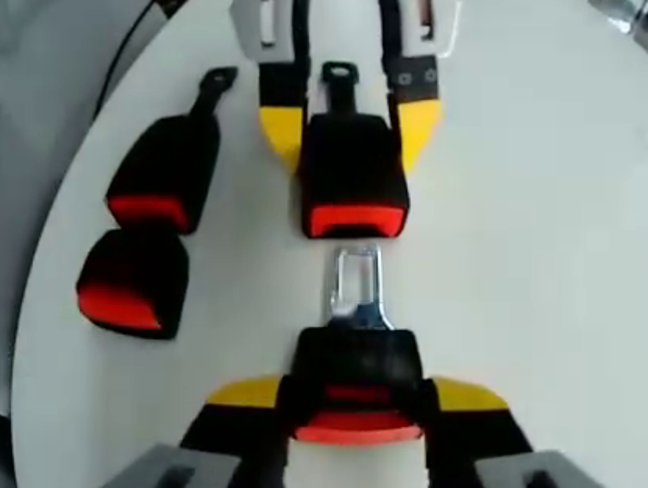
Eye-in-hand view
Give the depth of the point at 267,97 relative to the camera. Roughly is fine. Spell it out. one hundred forty-one millimetres
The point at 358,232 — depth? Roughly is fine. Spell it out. one hundred fifty-nine millimetres
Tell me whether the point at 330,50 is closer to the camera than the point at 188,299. no
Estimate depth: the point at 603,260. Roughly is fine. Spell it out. one hundred sixty-four millimetres
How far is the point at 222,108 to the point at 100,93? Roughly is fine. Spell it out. one hundred fifty-seven millimetres
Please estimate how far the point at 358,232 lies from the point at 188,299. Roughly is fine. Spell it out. eighty-nine millimetres
